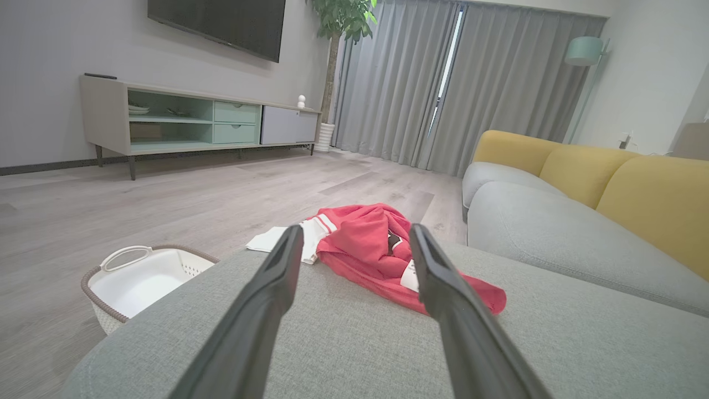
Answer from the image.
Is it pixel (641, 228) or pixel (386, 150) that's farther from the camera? pixel (386, 150)
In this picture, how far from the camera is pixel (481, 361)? 6.1 cm
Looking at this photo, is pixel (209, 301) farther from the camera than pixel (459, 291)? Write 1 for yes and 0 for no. 1
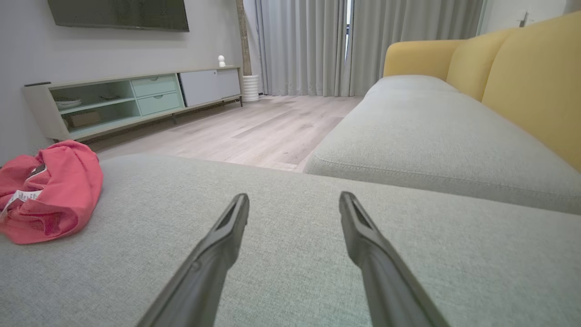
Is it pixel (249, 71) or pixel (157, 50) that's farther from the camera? pixel (249, 71)
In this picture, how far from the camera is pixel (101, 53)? 178.3 cm
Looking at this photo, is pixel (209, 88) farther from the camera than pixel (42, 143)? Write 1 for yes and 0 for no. 1
